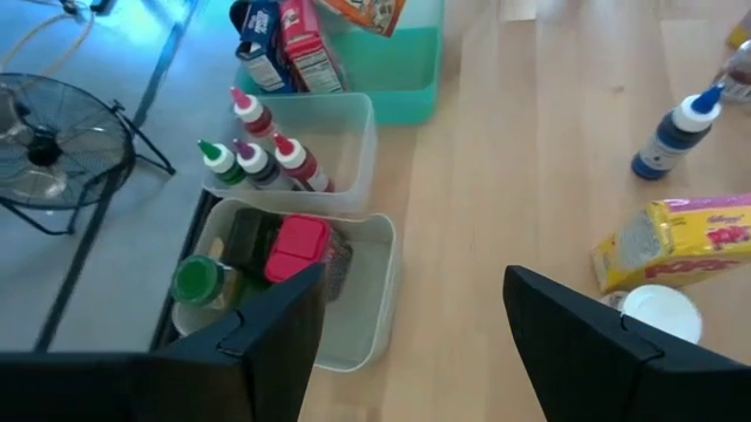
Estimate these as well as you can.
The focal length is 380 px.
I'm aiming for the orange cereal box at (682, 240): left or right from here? right
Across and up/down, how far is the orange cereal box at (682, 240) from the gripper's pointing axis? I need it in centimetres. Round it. right: 19 centimetres, down: 4 centimetres
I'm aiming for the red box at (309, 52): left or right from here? left
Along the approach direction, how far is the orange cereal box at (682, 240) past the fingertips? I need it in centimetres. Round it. approximately 13 centimetres
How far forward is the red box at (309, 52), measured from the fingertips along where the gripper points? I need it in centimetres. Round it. approximately 35 centimetres
